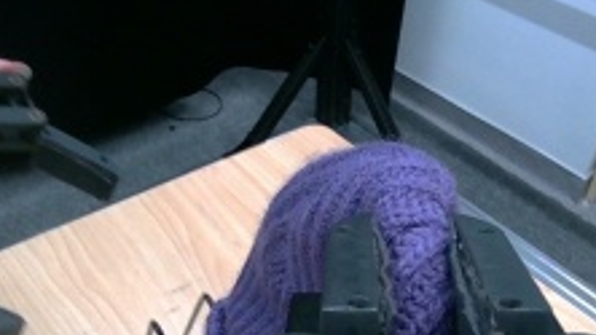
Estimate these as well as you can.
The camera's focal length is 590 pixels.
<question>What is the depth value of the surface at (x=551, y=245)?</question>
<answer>1.43 m</answer>
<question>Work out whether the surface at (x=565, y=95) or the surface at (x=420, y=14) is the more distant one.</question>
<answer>The surface at (x=420, y=14)</answer>
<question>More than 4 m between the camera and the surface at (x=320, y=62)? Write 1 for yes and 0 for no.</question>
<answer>0</answer>
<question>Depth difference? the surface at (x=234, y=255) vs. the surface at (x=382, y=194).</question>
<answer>0.47 m</answer>
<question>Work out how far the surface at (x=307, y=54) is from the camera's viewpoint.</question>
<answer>1.68 m</answer>
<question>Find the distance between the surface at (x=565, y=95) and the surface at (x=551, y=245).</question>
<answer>0.39 m</answer>
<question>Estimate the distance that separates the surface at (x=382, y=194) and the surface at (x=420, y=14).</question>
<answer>1.75 m</answer>
